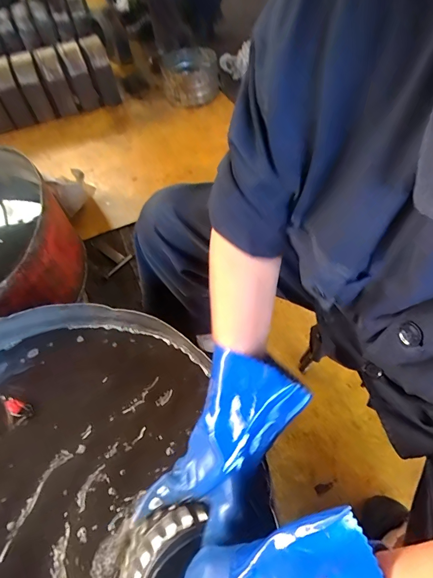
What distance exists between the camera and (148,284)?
0.589 m

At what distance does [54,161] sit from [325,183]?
126.8 centimetres

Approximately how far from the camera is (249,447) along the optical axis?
35.2 cm

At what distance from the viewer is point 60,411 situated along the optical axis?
51.8 cm

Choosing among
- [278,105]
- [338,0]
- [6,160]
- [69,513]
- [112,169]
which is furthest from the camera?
[112,169]

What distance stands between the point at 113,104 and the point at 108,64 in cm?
14.1

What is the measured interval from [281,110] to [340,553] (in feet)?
1.081

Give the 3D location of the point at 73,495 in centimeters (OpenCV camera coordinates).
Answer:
(-18.4, 26.6, 45.8)

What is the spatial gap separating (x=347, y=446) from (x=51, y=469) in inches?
22.43

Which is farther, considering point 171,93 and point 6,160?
point 171,93

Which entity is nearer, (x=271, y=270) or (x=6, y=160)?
(x=271, y=270)

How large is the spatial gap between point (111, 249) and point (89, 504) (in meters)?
0.724

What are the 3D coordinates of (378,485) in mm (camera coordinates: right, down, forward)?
(317, 383, 693)

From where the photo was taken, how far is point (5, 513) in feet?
1.493

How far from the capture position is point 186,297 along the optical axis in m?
0.557

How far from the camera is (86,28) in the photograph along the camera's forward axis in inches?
63.74

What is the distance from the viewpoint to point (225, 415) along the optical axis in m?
0.362

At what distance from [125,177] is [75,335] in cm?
84.3

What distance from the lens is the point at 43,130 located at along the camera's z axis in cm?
144.2

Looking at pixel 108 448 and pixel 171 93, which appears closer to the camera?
pixel 108 448

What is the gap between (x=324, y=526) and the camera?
280 mm

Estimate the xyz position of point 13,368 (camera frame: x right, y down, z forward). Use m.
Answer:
(-0.336, 0.132, 0.588)

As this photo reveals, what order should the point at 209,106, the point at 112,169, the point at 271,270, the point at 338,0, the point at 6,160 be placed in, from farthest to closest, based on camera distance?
the point at 209,106
the point at 112,169
the point at 6,160
the point at 271,270
the point at 338,0
